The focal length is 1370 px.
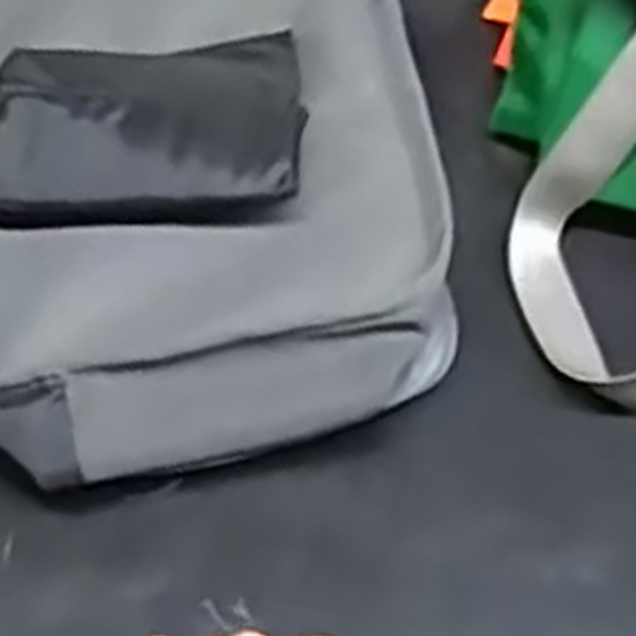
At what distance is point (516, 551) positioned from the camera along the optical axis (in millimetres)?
519

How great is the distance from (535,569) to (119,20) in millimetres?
303

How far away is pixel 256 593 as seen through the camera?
0.504 meters

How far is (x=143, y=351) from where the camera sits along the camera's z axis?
520 millimetres

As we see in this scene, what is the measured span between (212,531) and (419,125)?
0.183 meters

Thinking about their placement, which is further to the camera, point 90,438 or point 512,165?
point 512,165

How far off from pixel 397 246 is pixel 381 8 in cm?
12.6

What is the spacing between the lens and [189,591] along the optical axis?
19.99 inches

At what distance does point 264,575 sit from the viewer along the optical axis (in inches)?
20.02

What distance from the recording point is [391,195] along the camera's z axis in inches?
21.52

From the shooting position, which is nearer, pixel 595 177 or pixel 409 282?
pixel 409 282

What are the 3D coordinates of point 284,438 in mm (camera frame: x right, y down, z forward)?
(-13, 47, 527)

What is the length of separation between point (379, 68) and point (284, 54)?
0.145ft

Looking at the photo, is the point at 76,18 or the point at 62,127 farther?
the point at 76,18

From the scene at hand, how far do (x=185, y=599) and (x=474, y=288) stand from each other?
0.185 m

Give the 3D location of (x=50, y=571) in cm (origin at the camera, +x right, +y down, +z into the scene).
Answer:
(-10.3, 9.8, 51.5)

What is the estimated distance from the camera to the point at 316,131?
22.50 inches

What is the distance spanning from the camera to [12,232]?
56.5 centimetres

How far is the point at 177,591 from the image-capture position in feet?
1.668

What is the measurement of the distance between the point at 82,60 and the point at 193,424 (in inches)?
6.38

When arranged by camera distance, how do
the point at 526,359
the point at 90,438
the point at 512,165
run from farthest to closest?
1. the point at 512,165
2. the point at 526,359
3. the point at 90,438

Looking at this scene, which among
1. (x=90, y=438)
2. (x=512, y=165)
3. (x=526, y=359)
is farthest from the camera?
(x=512, y=165)

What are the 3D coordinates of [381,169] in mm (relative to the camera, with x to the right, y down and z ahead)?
(25, -59, 554)
